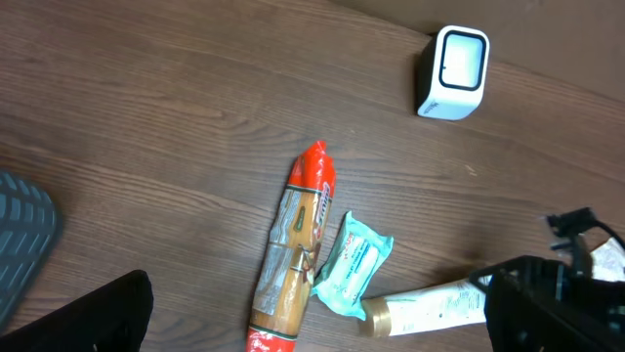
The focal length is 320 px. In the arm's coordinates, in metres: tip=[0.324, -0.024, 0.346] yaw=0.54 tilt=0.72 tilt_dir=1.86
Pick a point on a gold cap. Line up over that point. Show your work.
Gold cap: at (376, 326)
Going straight down, the gripper lands at: (257, 262)
Gap right in the picture: about 0.155 m
Gap up in the picture: about -0.080 m
Picture right, in the arm's axes = (cos(yaw), sin(yaw)) = (cos(0.54), sin(0.54)) = (0.858, 0.514)
Picture up, in the arm's axes = (-sin(yaw), cos(yaw)) = (-0.514, 0.858)
Move = gap right * picture right + gap up * picture up = 0.155 * (0.858, 0.514) + (-0.080) * (-0.514, 0.858) = (0.174, 0.011) m
Target = tip + move = (0.324, -0.024) + (0.174, 0.011) = (0.498, -0.013) m
Distance to move = sqrt(0.174^2 + 0.011^2) = 0.174 m
Lined up already (within 0.02 m)? 0.174 >= 0.02, so no
